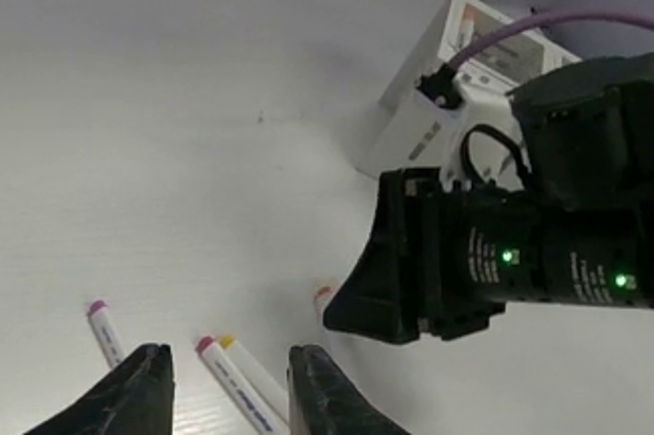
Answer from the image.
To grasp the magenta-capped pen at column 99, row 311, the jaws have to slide left.
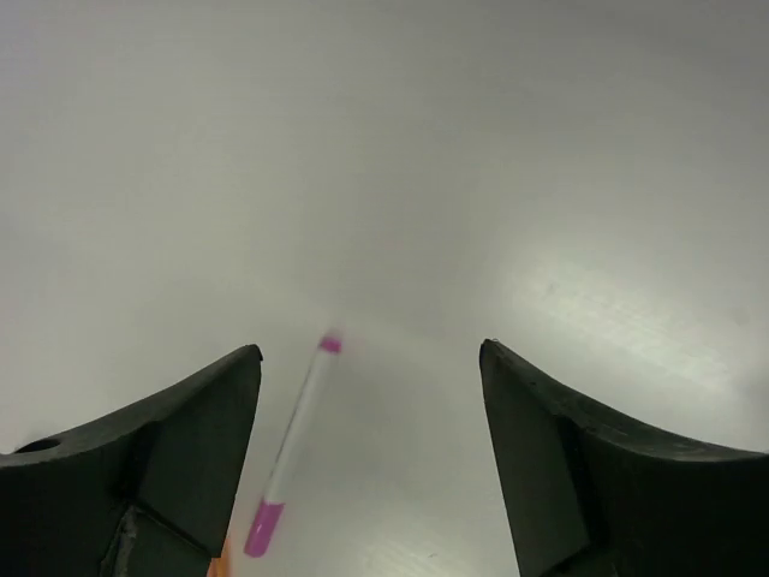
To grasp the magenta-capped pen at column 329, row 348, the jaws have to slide left.
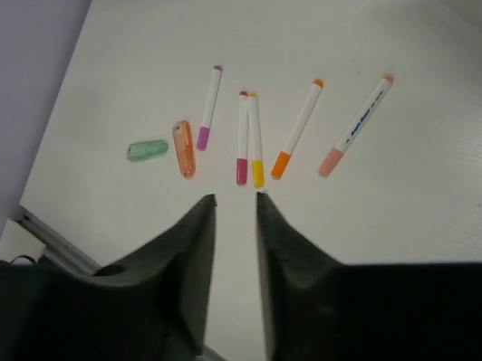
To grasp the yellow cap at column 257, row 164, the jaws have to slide right.
